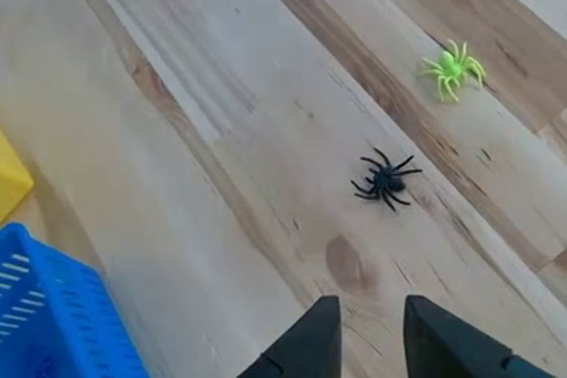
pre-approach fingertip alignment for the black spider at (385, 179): Right: 15mm and up: 0mm
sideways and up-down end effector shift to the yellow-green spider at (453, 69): Right: 50mm and up: 52mm
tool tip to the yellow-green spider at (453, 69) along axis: 154mm
